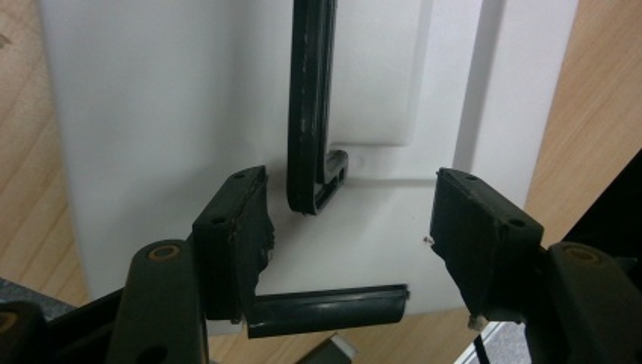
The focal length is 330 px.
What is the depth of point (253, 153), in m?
0.096
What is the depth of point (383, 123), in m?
0.118
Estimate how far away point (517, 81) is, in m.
0.122
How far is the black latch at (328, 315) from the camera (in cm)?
14.0
